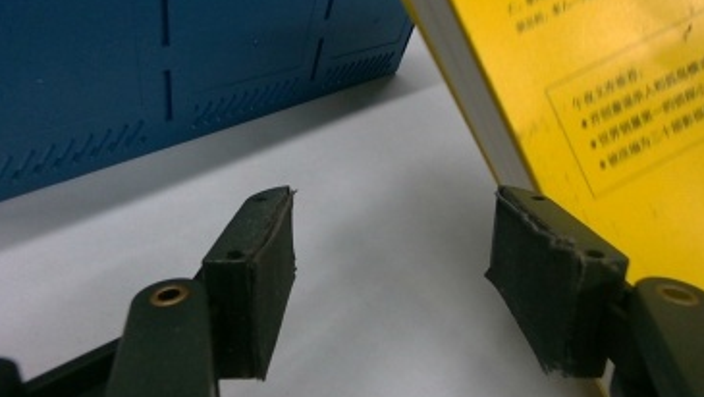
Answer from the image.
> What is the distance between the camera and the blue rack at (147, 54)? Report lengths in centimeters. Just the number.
15.3
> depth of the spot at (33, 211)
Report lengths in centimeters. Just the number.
15.5
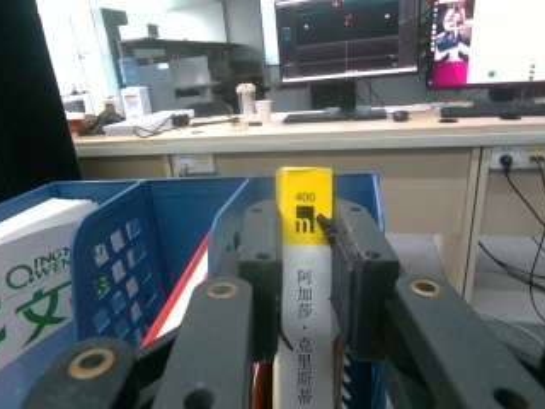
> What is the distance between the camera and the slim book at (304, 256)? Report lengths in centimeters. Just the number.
10.3
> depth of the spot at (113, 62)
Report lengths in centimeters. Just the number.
468.0
